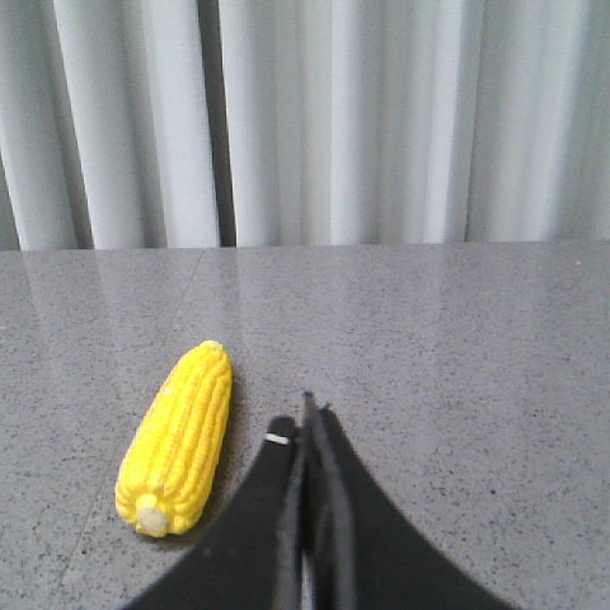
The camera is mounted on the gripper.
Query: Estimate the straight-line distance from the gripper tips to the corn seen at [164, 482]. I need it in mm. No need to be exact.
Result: The corn seen at [164, 482] is 232 millimeters away.
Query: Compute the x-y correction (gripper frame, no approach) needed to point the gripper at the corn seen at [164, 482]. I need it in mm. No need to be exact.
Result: Shift 72 millimeters left and 137 millimeters down.
